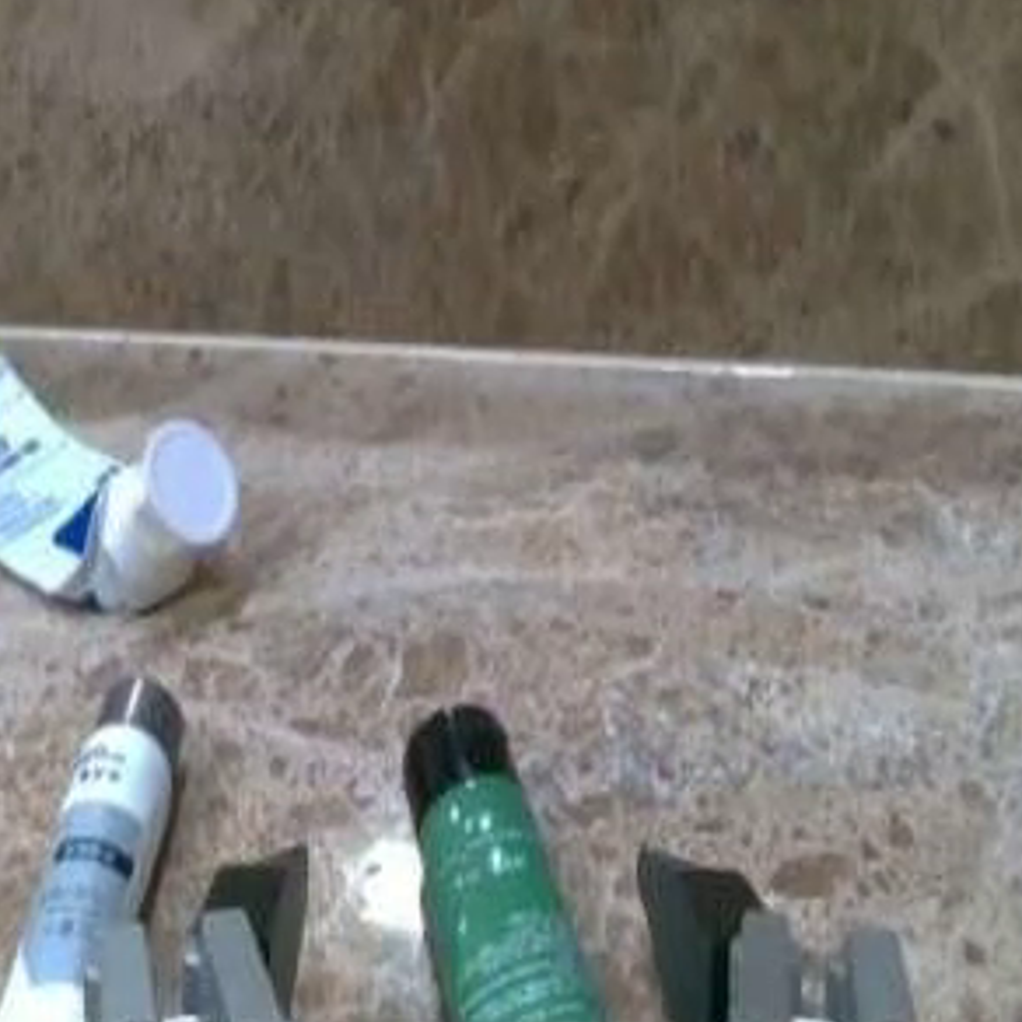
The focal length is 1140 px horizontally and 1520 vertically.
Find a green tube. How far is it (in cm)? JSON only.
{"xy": [498, 929], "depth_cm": 20.5}
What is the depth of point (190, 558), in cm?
31.3
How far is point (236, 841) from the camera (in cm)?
26.0
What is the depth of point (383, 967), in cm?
23.2
